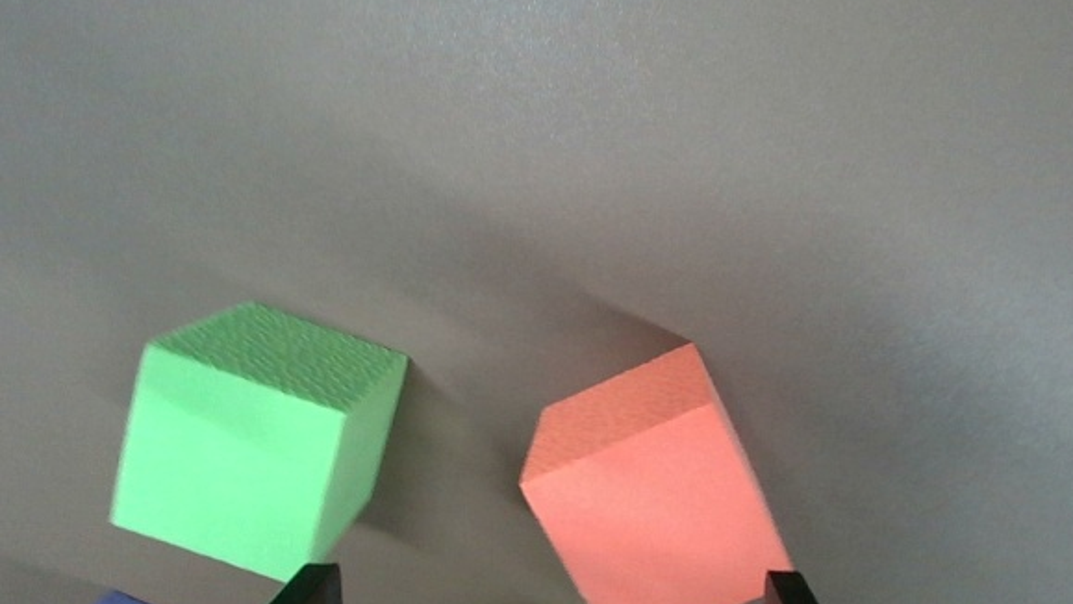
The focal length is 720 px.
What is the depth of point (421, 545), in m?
0.272
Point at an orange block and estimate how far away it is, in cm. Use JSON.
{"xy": [640, 484], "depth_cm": 19.7}
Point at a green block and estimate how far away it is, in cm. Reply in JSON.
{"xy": [262, 414], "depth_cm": 19.4}
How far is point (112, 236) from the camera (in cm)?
24.6
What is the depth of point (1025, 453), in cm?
25.3
